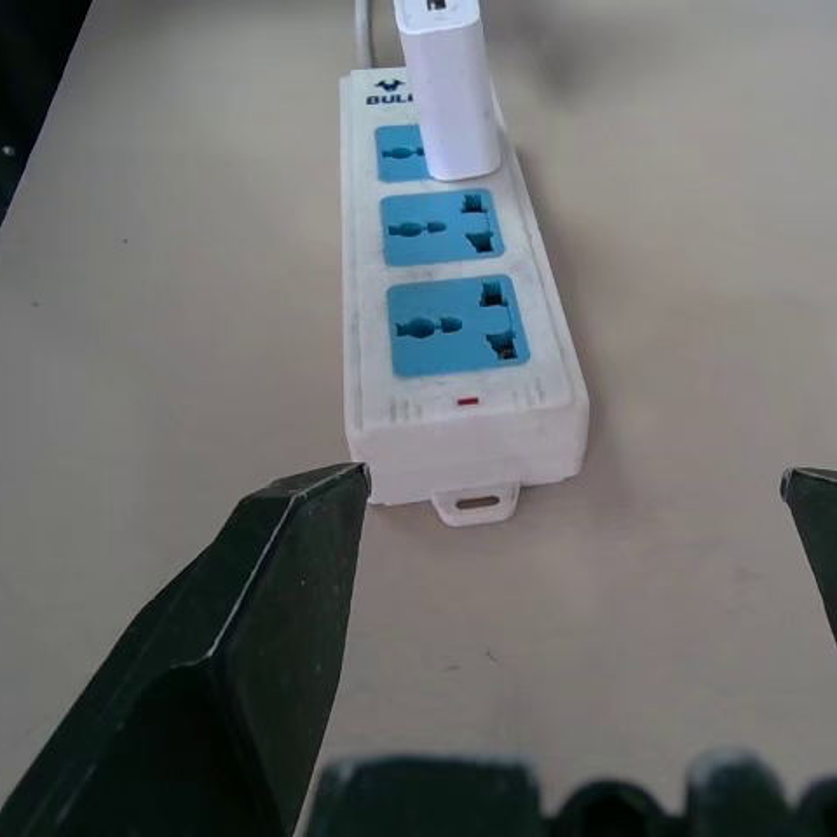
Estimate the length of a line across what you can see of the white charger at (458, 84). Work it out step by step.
Actual size ~ 2.3 cm
Opposite edges: (412, 92), (490, 80)
Apparent size = sqrt((490 - 412)**2 + (92 - 80)**2) = 79 px
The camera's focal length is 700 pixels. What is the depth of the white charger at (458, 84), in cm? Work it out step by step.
Distance from the camera = focal length * actual size / apparent size = 700 * 2.3 / 79 = 20.4 cm
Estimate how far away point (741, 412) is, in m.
0.214
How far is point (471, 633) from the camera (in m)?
0.165
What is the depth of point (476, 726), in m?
0.151
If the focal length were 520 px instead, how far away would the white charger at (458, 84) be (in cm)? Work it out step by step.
Distance from the camera = focal length * actual size / apparent size = 520 * 2.3 / 79 = 15.1 cm
